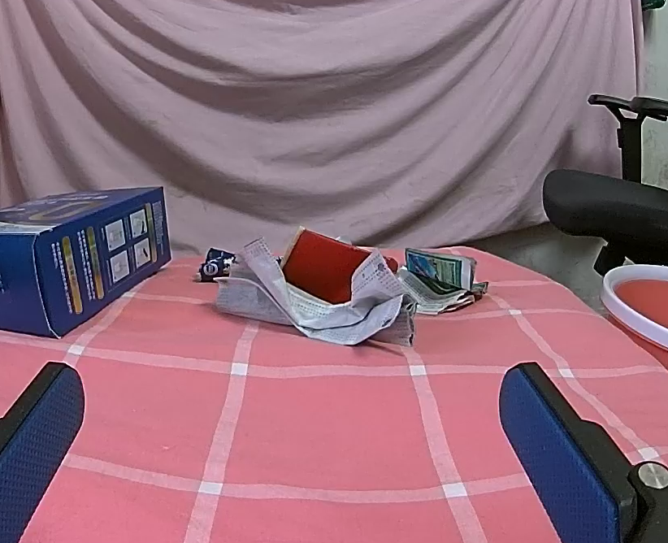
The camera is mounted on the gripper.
Prompt: Estimate the distance that separates the surface at (194, 406) and the surface at (30, 177).
A: 0.504 m B: 0.234 m C: 2.330 m D: 1.083 m
Response: D

Prompt: Is the surface at (58, 391) nearer to the point the photo was taken from than the surface at (3, 159)?
A: No B: Yes
Response: B

Prompt: I want to know how far the surface at (392, 31) is from the camera.
A: 1.114 m B: 2.242 m C: 0.275 m D: 0.554 m
Response: A

Prompt: Tell me whether the surface at (194, 406) is closer to the camera than the surface at (30, 177).
A: No B: Yes
Response: B

Prompt: The surface at (310, 404) to the surface at (392, 31), how far?
A: 5.343 m B: 1.844 m C: 1.083 m D: 3.139 m
Response: C

Prompt: Camera distance of the surface at (183, 225)?
A: 4.636 m B: 2.350 m C: 1.192 m D: 9.146 m
Response: C

Prompt: Estimate the distance between the camera and the surface at (310, 404).
A: 0.266 m B: 0.448 m
Response: A

Prompt: From the surface at (183, 225), how far is the surface at (58, 391)?
A: 0.574 m B: 1.149 m C: 0.812 m
Response: B

